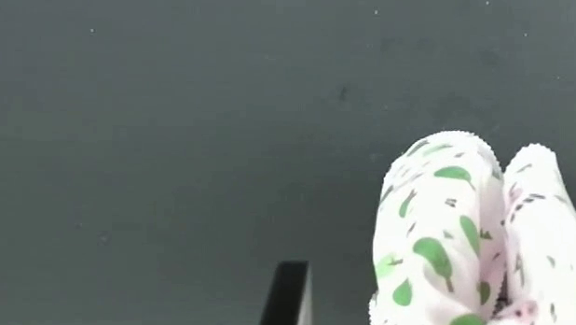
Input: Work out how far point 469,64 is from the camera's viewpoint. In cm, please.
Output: Depth: 40.6 cm.
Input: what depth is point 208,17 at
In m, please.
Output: Depth: 0.439 m.
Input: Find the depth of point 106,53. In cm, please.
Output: About 46.4 cm from the camera.
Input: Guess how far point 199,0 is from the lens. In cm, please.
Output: Approximately 43.7 cm.
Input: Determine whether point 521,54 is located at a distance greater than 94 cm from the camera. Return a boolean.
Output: False
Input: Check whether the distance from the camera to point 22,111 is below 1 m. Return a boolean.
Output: True
